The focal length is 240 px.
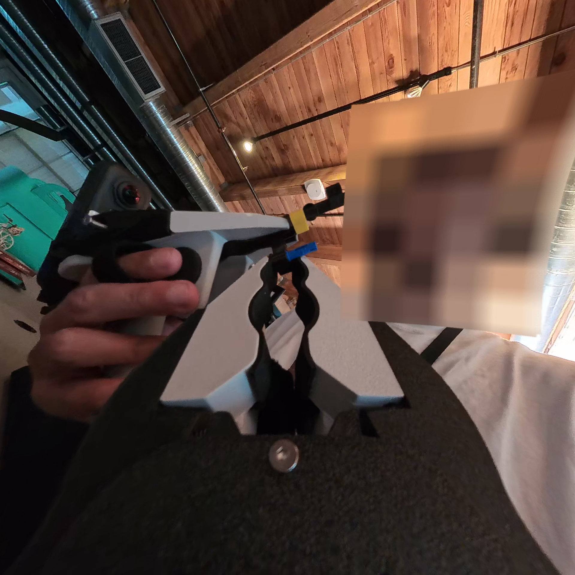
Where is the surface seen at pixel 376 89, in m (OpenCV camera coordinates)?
(0.816, -1.805, 2.202)

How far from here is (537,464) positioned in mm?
191

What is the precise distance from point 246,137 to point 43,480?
4019mm

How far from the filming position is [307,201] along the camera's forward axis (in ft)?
11.794

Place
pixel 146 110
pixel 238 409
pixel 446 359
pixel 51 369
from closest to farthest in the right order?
pixel 238 409
pixel 51 369
pixel 446 359
pixel 146 110

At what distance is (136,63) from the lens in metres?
2.665

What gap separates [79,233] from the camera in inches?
5.43

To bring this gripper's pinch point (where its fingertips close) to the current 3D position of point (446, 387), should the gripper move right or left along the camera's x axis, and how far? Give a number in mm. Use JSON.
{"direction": "right", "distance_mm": 44}

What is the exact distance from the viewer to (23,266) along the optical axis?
2.640 feet

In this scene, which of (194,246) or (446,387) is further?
(194,246)

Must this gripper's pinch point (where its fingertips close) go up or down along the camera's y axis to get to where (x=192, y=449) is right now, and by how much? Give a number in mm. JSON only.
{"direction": "down", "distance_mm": 48}

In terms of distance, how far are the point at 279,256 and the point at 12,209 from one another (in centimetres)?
130.5

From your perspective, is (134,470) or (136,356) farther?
(136,356)

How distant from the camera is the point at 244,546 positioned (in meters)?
0.039

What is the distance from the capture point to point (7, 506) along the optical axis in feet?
0.440

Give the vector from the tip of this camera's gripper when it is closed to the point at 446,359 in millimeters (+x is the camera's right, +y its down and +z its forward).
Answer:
(177, 94, 115)

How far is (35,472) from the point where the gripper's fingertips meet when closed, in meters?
0.209

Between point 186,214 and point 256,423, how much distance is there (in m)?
0.111

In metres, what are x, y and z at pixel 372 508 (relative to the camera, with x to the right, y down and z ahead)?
(0.015, 0.039, 0.043)

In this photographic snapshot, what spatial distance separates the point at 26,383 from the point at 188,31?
13.170 feet

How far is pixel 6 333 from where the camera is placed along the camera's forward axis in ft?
1.102

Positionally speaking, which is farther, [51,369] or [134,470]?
[51,369]

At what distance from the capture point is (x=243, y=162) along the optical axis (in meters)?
3.835

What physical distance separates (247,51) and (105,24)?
4.691 ft

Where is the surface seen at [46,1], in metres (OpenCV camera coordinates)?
(-3.420, -4.061, 3.420)

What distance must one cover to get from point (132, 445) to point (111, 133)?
6073 millimetres

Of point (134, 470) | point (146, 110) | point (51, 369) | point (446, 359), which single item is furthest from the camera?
point (146, 110)
